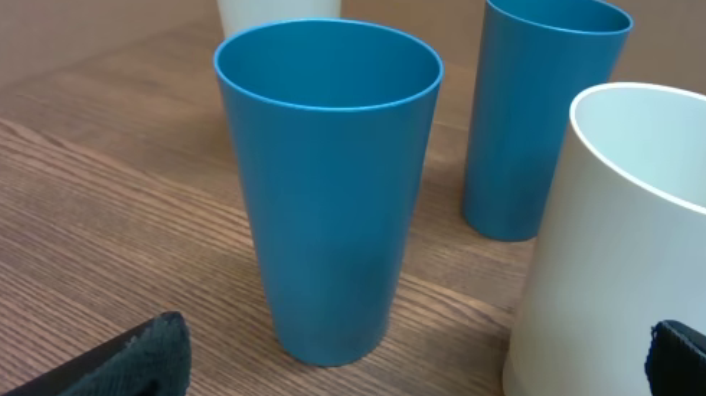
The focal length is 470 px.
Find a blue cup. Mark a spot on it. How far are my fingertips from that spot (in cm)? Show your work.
Where the fingertips would meet: at (419, 337), depth ≈ 9.5 cm
Blue cup: at (330, 81), depth ≈ 23.6 cm
Ahead = object depth - fingertip depth = 23.6 - 9.5 = 14.1 cm
Right of the fingertips ≈ -4.6 cm
Down from the fingertips ≈ -7.9 cm
Straight-line distance = sqrt(ahead^2 + right^2 + down^2) = sqrt(14.1^2 + (-4.6)^2 + (-7.9)^2) = 16.8 cm
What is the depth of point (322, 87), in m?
0.237
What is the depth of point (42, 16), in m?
0.464
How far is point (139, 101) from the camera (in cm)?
45.9
